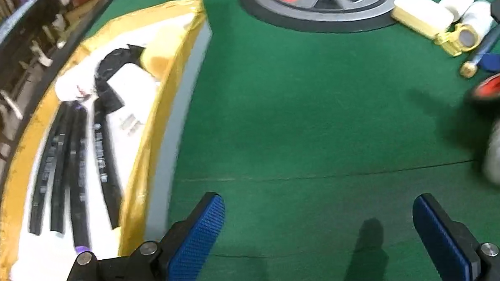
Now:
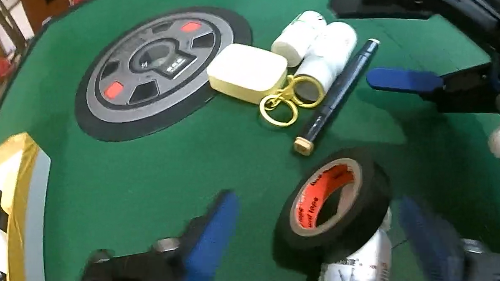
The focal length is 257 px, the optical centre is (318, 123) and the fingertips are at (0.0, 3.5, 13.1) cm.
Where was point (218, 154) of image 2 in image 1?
[405, 60]
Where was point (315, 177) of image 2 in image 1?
[489, 80]
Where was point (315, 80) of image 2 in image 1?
[474, 32]
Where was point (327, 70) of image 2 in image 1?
[479, 29]
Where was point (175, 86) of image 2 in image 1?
[357, 7]
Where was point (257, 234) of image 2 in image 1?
[439, 117]
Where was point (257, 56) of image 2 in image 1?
[433, 5]
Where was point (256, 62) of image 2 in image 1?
[432, 8]
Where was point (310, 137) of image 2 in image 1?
[473, 64]
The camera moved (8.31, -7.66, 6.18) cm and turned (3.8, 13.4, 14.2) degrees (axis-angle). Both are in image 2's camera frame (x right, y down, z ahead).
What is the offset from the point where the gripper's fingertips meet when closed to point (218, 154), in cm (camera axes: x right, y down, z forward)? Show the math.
Match in image 1: (405, 60)
Lens distortion: too large to triangulate
Depth by eye ≈ 17.3 cm
Right of the camera ≈ -7.1 cm
Down from the camera ≈ 2.2 cm
From the fingertips = (right, down, depth) - fingertips = (-7.1, 2.2, 17.3) - (0.0, 3.5, 13.1) = (-7.1, -1.3, 4.2) cm
Between the fingers? no
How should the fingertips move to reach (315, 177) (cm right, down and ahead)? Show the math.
Match in image 1: (489, 80)
Lens distortion: too large to triangulate
Depth by eye ≈ 13.8 cm
Right of the camera = (x - centre x) · depth / focal length = (315 - 318) · 13.8 / 257 = -0.2 cm
Down from the camera = (y - centre y) · depth / focal length = (177 - 123) · 13.8 / 257 = 2.9 cm
From the fingertips = (right, down, depth) - fingertips = (-0.2, 2.9, 13.8) - (0.0, 3.5, 13.1) = (-0.2, -0.6, 0.7) cm
Between the fingers? maybe
